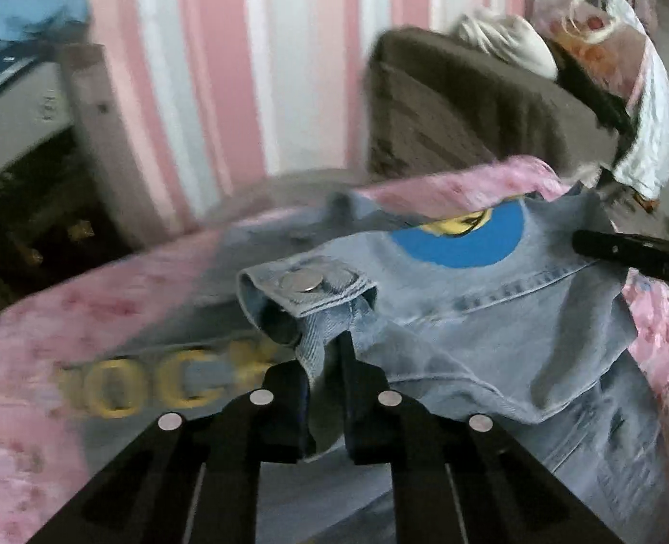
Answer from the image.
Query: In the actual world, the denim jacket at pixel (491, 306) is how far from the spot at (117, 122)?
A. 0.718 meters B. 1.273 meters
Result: A
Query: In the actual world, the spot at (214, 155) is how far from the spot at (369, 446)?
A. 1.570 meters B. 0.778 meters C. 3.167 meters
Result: B
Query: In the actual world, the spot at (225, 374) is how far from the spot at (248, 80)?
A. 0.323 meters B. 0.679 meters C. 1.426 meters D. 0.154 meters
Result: B
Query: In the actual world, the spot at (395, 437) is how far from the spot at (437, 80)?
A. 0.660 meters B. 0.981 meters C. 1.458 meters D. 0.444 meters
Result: A
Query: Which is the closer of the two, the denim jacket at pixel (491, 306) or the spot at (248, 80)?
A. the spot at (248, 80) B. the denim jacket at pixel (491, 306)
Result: B
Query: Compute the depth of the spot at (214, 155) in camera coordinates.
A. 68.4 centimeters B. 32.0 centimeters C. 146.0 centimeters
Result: A
